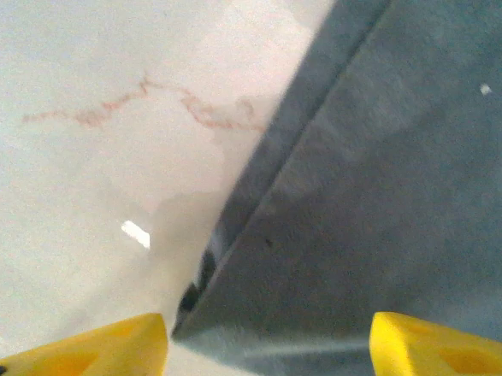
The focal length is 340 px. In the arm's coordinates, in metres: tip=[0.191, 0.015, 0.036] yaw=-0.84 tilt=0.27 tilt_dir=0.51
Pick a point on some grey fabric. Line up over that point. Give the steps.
Grey fabric: at (385, 194)
Going straight down, the gripper lands at: (264, 297)
Offset right in the picture ≈ 0.041 m
Offset up in the picture ≈ 0.033 m
Picture right, in the arm's axes = (cos(yaw), sin(yaw)) = (cos(-0.84), sin(-0.84)) = (0.667, -0.745)
Picture up, in the arm's axes = (-sin(yaw), cos(yaw)) = (0.745, 0.667)
Move = offset right × picture right + offset up × picture up = 0.041 × (0.667, -0.745) + 0.033 × (0.745, 0.667) = (0.052, -0.009) m
Target = tip + move = (0.191, 0.015) + (0.052, -0.009) = (0.243, 0.006) m
Length of the move = √(0.052² + (-0.009)²) = 0.053 m
Lined up already (within 0.02 m)? 0.053 ≥ 0.02, so no
